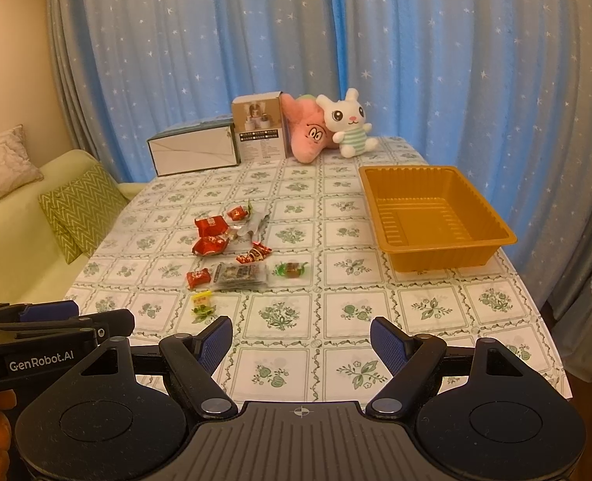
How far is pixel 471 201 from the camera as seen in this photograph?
0.450 m

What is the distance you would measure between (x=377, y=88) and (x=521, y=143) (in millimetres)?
567

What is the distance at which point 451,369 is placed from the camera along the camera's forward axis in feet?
0.256

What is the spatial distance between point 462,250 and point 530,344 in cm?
16.1

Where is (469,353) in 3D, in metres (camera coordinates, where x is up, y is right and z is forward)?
(-0.037, 0.057, 0.079)

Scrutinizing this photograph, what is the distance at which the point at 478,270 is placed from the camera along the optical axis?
1.243 ft

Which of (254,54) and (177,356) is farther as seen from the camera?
(254,54)

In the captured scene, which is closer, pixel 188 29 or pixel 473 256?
pixel 473 256

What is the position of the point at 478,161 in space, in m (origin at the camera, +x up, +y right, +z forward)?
(0.286, 0.637, 0.857)

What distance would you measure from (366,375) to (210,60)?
113.2cm

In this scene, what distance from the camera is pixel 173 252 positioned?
19.85 inches

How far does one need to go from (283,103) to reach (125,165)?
3.710 feet

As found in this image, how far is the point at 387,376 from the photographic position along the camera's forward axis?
0.277m

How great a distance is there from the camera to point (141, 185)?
1.283m

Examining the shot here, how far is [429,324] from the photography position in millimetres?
323

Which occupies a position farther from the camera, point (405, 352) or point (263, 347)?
point (263, 347)

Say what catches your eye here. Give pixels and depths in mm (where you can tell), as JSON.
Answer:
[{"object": "empty orange tray", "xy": [438, 257], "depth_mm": 366}, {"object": "yellow-green candy", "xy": [203, 309], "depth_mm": 379}, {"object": "green candy", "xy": [291, 270], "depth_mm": 415}, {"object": "clear dark packet", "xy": [240, 275]}]

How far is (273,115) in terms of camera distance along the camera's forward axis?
729 mm
